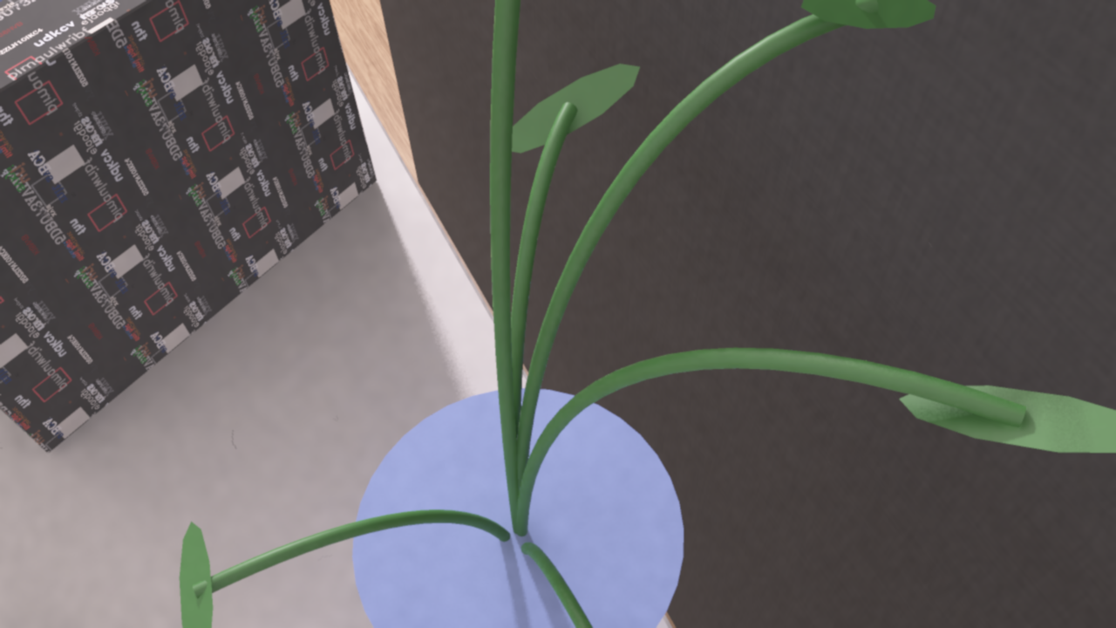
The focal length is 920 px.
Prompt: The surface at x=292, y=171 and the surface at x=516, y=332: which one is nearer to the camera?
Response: surface at x=516, y=332

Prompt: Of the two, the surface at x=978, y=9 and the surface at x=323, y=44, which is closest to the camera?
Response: surface at x=978, y=9

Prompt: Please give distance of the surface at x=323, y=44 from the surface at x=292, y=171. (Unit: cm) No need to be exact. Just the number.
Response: 7

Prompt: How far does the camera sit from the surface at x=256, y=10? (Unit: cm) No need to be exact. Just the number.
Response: 41

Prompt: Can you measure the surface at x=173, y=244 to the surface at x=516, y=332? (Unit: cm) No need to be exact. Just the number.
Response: 27

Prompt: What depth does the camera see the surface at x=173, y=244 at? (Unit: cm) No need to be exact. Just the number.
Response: 43

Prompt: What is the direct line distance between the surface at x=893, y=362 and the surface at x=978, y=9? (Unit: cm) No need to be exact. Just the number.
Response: 18

